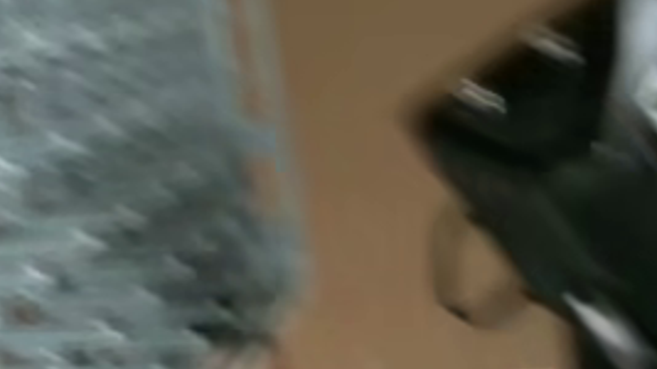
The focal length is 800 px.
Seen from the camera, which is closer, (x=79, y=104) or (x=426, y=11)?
(x=79, y=104)

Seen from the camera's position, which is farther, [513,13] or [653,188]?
[513,13]

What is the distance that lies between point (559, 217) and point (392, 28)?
55.9 cm

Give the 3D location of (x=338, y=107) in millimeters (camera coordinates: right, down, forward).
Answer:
(6, -75, 797)

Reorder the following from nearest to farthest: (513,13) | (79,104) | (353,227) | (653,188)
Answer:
(653,188) < (79,104) < (513,13) < (353,227)

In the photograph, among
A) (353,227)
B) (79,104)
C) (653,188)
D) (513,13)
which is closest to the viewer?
(653,188)

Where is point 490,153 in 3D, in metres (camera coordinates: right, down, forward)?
(0.042, -0.008, 0.223)

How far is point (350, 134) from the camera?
0.805 metres

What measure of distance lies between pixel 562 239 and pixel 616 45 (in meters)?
0.056

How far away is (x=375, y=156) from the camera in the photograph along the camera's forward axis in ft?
2.662

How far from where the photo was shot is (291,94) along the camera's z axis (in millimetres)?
796

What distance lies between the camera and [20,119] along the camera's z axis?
1.546 ft

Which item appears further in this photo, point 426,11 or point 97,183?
point 426,11

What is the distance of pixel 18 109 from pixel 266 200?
33.3cm

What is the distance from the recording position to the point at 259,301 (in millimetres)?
698

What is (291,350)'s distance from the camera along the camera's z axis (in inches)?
36.24

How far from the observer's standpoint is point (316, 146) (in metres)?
0.812

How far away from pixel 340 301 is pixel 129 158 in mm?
378

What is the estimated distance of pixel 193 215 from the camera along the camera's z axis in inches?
25.28

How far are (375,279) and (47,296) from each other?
1.498ft

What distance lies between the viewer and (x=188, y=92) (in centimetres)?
67.8

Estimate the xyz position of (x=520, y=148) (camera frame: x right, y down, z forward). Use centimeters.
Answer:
(4.9, -0.9, 22.1)

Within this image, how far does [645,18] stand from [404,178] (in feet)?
2.012
